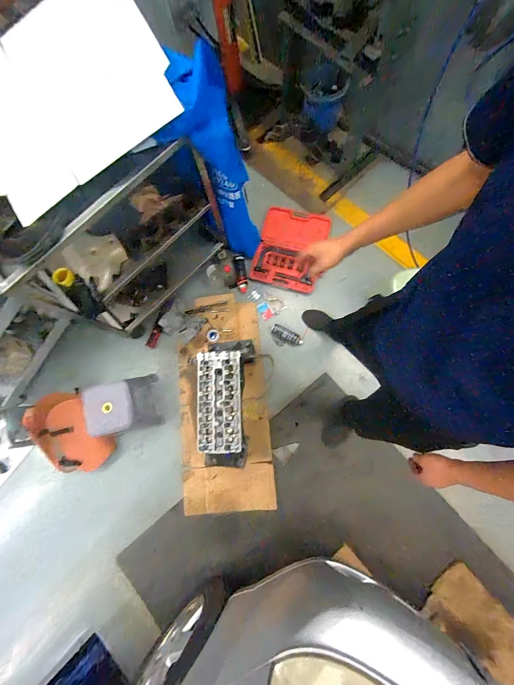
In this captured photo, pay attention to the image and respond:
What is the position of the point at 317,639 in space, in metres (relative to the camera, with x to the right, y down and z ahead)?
(0.163, 0.797, 0.702)

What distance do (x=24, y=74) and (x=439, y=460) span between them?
5.555ft

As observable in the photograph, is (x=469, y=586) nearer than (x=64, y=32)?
No

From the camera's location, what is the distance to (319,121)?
4.474 feet

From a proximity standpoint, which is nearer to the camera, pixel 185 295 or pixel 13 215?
pixel 13 215

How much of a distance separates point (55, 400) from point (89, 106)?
1380 mm

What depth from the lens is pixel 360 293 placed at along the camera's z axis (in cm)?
150.6

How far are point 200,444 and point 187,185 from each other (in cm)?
108.3

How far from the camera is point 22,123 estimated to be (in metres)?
1.014

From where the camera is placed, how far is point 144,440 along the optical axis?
1447 mm

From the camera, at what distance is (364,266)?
4.903 feet

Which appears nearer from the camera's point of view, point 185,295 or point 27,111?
point 27,111

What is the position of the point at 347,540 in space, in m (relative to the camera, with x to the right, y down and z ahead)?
(0.465, 1.023, 1.350)

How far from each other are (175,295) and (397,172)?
1.590 m

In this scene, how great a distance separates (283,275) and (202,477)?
1.238 meters

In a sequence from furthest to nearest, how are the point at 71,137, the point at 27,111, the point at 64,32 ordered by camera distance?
the point at 71,137, the point at 27,111, the point at 64,32

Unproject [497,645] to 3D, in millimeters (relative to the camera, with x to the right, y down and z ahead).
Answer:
(1130, 1426, 1231)

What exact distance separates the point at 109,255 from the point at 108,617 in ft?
5.635

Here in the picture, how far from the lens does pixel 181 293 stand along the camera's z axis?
151.8 centimetres

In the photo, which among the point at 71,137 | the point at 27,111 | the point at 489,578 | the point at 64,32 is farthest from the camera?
the point at 489,578

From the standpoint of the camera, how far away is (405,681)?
66.5 centimetres

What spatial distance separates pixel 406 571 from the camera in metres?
1.282

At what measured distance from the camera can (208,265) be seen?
60.11 inches
